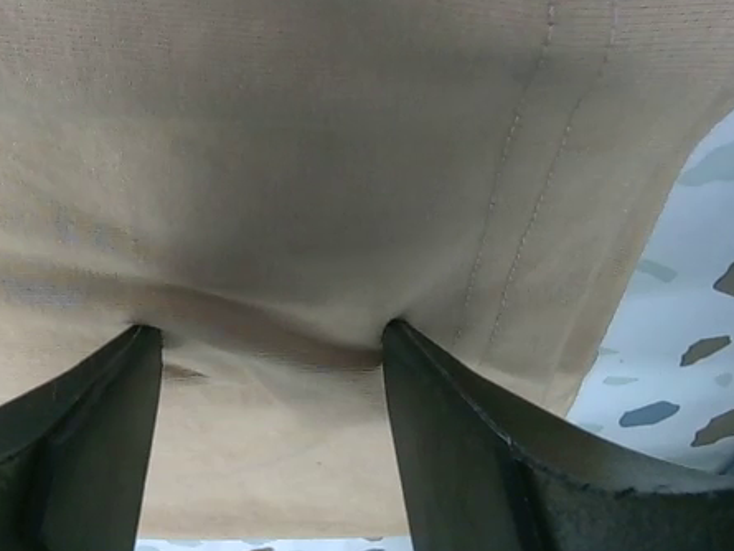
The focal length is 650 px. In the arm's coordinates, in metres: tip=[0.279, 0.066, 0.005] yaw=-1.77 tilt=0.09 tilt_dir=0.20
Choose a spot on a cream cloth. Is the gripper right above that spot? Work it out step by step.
Cream cloth: pixel (261, 122)
Going straight down, the gripper lands at: (270, 334)
Offset right in the picture ~ -0.001 m
Offset up in the picture ~ 0.060 m
Picture right, in the arm's axes = (cos(yaw), sin(yaw)) = (cos(-1.77), sin(-1.77)) = (-0.198, -0.980)
Picture up, in the arm's axes = (-sin(yaw), cos(yaw)) = (0.980, -0.198)
Move = offset right * picture right + offset up * picture up = -0.001 * (-0.198, -0.980) + 0.060 * (0.980, -0.198) = (0.059, -0.011) m
New position = tip + move = (0.279, 0.066) + (0.059, -0.011) = (0.338, 0.055) m
Distance to move = sqrt(0.059**2 + (-0.011)**2) = 0.060 m
Lined up (within 0.02 m)? 0.060 >= 0.02, so no
